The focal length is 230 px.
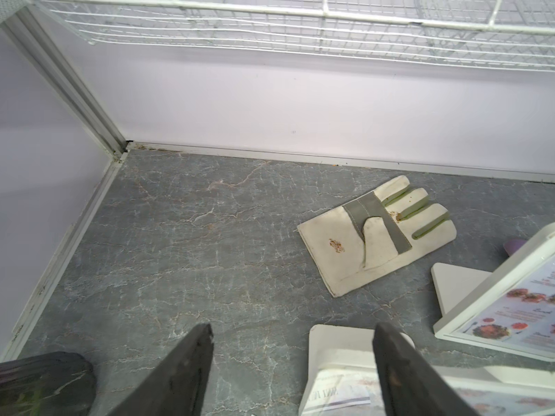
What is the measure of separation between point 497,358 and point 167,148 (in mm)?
672

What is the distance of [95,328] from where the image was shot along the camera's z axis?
355mm

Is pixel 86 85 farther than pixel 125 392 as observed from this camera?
Yes

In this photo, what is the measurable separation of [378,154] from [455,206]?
0.173 metres

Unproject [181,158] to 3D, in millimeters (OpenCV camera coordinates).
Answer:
(-202, -98, 506)

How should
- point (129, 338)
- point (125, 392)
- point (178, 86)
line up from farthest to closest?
1. point (178, 86)
2. point (129, 338)
3. point (125, 392)

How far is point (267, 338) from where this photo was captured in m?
0.340

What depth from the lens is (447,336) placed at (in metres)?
0.322

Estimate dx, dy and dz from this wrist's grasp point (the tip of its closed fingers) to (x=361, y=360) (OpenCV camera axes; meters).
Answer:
(0.047, 0.037, 0.045)

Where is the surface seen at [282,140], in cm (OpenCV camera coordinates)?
(1.1, -13.5, 49.8)

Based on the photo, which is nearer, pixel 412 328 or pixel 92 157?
pixel 412 328

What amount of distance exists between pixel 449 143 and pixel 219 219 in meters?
0.473

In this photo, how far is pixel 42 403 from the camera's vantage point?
282 millimetres

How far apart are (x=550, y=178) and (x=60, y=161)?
3.187ft

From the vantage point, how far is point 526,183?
459 mm

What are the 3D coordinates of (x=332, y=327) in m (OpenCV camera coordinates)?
(0.081, 0.164, 0.344)

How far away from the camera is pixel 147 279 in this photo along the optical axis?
0.387m

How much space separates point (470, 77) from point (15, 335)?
2.565ft

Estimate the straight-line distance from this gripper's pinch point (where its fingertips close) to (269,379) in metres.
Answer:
0.278

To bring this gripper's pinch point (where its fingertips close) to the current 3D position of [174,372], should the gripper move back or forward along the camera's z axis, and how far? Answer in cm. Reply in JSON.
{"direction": "back", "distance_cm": 2.6}

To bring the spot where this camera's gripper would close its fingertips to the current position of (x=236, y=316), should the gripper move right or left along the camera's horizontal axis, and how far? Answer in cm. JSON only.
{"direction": "left", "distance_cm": 6.5}

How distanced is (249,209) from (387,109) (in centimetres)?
30.7

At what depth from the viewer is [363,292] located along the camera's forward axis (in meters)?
0.368

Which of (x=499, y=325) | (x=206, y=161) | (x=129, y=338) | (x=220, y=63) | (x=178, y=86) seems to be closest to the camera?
(x=499, y=325)

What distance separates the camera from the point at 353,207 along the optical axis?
0.432 m

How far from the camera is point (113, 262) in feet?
1.319

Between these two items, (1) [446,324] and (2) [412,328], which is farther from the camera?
(2) [412,328]
